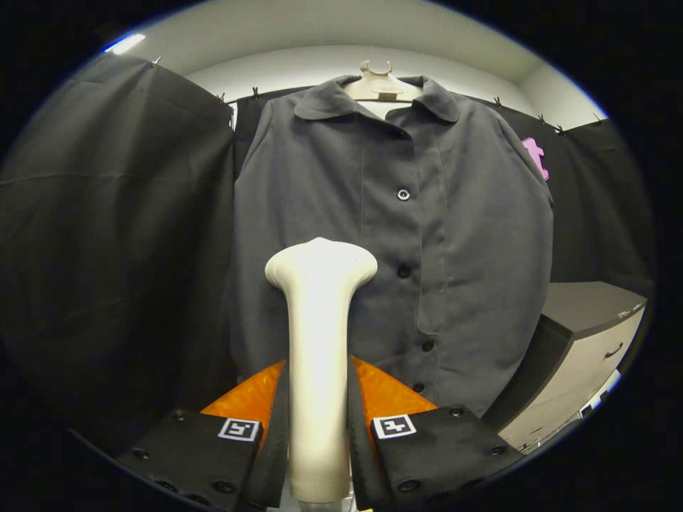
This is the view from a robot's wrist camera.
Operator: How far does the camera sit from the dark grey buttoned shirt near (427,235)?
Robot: 26.4 cm.
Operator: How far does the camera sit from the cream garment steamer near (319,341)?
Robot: 12.0 cm.
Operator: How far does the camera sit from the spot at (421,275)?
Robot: 26.3 cm.
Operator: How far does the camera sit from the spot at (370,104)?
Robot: 28.5 cm.
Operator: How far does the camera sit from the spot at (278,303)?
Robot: 27.2 cm.
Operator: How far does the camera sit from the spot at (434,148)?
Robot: 26.6 cm.
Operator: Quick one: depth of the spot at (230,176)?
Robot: 104.0 cm.
